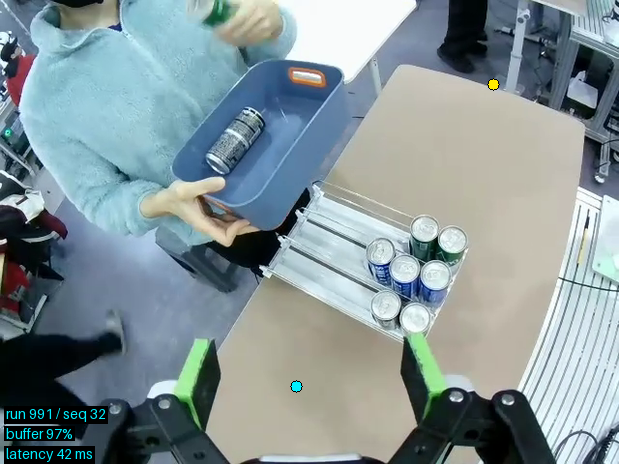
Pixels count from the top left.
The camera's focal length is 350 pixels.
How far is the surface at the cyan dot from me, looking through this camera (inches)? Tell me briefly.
Roughly 26.2 inches from the viewpoint.
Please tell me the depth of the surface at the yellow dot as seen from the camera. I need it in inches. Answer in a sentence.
The surface at the yellow dot sits about 73.3 inches away.
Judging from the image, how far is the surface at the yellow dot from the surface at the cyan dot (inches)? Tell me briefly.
~82.9 inches
